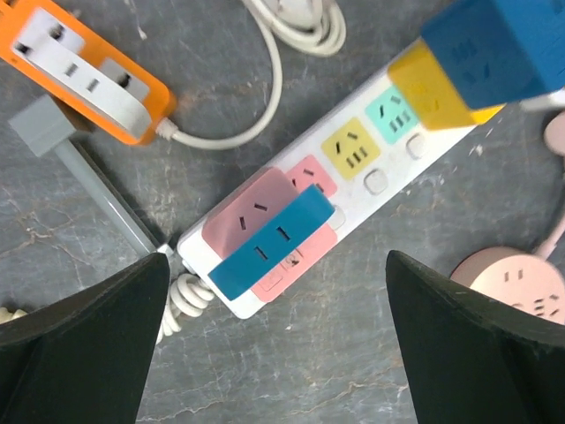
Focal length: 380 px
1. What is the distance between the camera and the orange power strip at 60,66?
195 mm
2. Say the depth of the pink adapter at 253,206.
212 mm
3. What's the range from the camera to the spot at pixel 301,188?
279 mm
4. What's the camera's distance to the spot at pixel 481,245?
339 mm
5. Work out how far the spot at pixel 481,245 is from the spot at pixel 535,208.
59 mm
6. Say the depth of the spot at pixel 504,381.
71 mm
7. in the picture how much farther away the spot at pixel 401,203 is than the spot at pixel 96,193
57 mm
